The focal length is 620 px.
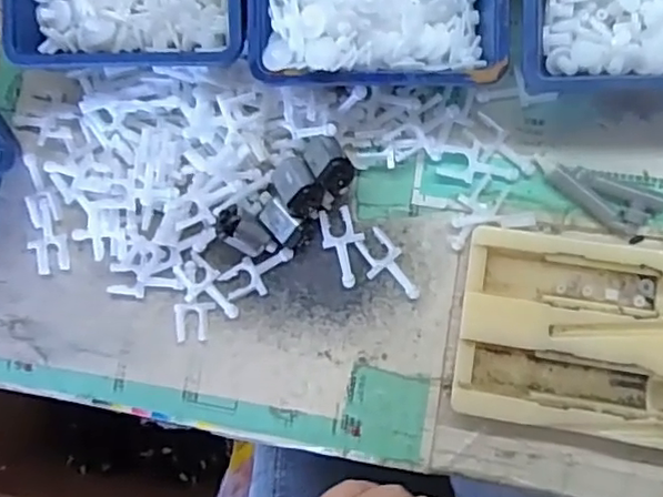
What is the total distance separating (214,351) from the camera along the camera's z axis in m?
0.345

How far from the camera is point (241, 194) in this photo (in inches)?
12.87

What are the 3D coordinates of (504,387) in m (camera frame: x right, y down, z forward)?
(0.084, 0.066, 0.302)

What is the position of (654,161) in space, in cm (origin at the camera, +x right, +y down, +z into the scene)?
(16.3, -4.4, 29.7)

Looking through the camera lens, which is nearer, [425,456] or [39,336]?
[425,456]

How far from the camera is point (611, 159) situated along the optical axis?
301 mm

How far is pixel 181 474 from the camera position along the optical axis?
82.2cm

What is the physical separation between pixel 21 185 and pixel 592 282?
0.311m

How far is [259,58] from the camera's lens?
291 mm

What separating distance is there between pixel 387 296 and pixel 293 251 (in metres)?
0.055

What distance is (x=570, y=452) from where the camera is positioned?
310 millimetres

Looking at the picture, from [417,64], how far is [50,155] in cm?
21.2

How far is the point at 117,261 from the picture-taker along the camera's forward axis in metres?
0.345

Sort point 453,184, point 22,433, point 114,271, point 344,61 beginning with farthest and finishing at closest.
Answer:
point 22,433 > point 114,271 > point 453,184 > point 344,61

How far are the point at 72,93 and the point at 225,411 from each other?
0.642 feet

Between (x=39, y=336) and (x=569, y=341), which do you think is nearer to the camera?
(x=569, y=341)

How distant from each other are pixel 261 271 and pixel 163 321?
2.34 inches

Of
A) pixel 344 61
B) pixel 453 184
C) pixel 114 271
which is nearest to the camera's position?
pixel 344 61

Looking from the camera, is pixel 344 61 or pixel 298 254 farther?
pixel 298 254

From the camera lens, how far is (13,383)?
1.205ft

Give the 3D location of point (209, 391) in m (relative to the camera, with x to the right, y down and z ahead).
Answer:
(-0.063, 0.074, 0.347)

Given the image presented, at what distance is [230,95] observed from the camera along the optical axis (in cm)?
32.2

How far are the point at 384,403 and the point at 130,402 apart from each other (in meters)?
0.136
